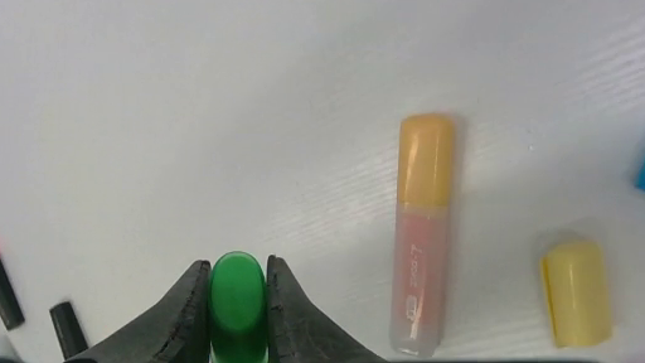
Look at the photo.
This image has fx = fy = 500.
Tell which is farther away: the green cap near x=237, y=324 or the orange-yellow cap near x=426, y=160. The orange-yellow cap
